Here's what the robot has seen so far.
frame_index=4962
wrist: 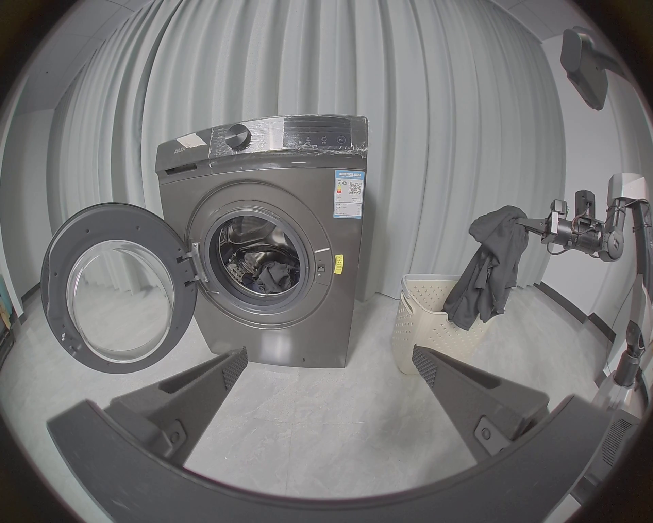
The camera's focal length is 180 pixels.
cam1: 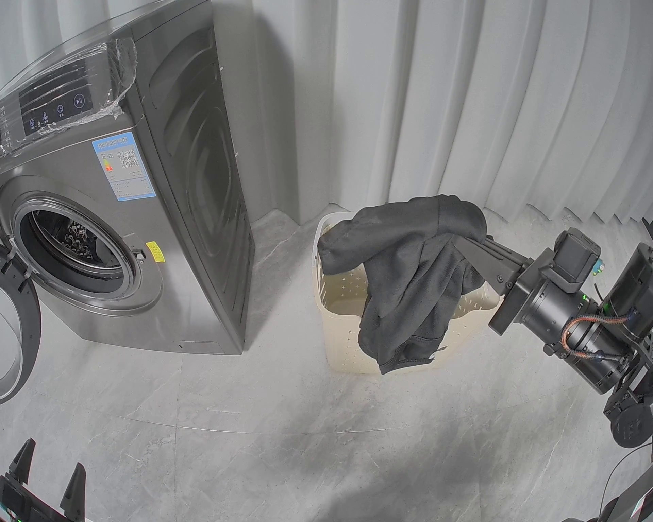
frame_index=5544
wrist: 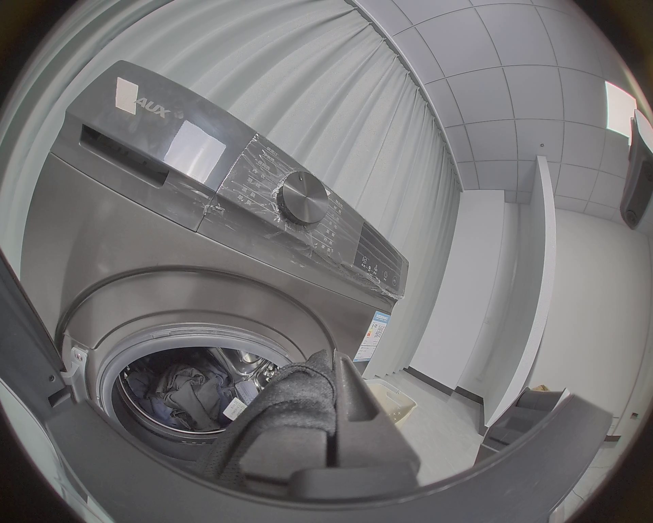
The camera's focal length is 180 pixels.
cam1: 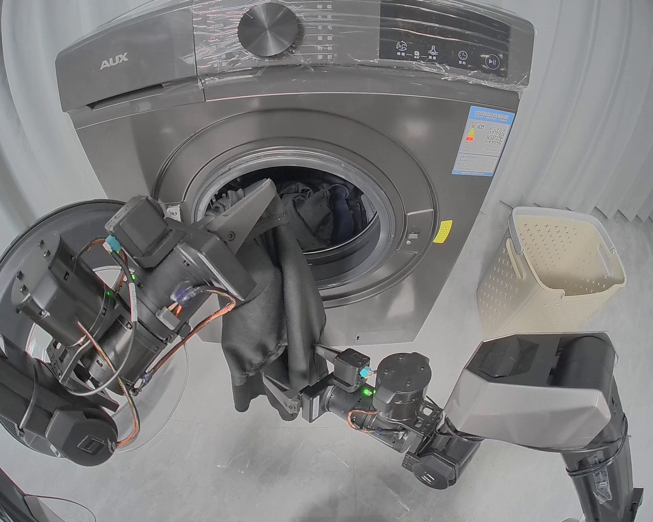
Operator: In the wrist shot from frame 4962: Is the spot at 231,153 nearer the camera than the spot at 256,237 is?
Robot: Yes
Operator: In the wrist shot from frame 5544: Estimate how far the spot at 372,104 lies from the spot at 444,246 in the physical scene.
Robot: Just about 179.0 cm.
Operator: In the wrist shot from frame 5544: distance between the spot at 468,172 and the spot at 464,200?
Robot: They're about 46.3 cm apart.
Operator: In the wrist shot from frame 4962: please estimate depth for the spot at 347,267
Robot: It's about 46.2 cm away.
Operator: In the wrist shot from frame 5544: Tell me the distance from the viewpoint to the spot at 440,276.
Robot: Its depth is about 206.0 cm.
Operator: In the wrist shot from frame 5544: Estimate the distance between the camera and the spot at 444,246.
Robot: I'd say 196.3 cm.
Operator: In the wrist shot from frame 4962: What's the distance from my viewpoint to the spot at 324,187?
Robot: Around 38.2 cm.
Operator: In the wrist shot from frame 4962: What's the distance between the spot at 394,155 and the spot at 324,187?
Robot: Straight line: 71.7 cm.
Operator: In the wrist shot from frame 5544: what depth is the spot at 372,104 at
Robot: 92.3 cm or so.
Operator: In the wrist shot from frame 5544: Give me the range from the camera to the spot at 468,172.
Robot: Roughly 199.0 cm from the viewpoint.
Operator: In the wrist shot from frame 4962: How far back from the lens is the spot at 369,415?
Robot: 47.4 cm.
